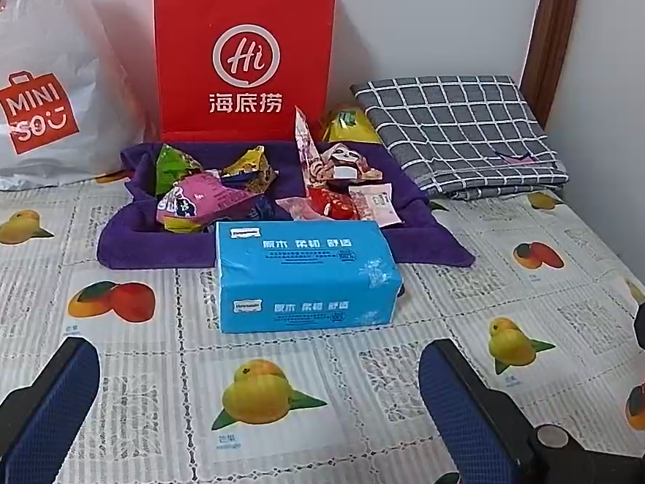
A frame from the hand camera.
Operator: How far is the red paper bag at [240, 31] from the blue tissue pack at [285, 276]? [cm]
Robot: 32.0 cm.
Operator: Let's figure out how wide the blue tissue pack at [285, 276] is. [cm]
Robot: 9.6 cm.
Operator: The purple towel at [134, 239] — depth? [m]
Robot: 0.422 m.
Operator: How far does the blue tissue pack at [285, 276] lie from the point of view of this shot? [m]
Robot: 0.357 m.
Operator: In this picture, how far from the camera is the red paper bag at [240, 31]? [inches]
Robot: 20.3 in.
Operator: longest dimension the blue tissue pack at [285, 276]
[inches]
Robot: 5.9 in.
